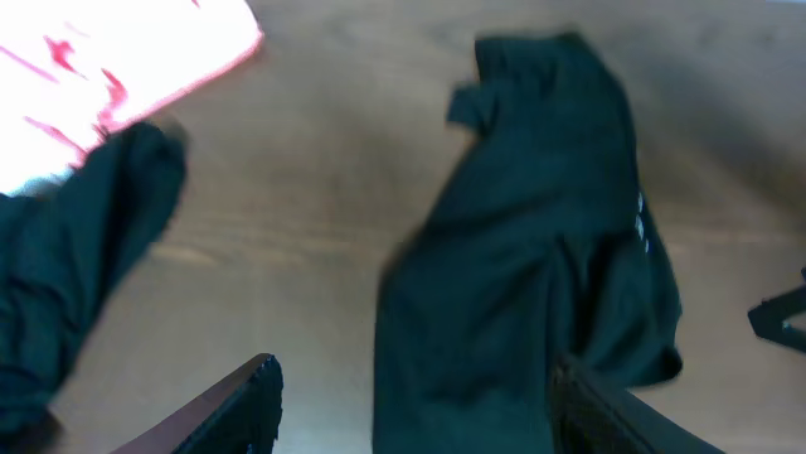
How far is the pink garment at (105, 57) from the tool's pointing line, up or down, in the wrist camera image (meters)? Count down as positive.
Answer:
-0.049
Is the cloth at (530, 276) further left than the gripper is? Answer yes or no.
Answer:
No.
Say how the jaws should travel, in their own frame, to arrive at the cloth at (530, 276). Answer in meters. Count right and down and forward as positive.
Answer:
0.099, 0.106, 0.204
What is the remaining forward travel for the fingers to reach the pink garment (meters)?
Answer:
0.323
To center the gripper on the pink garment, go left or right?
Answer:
left
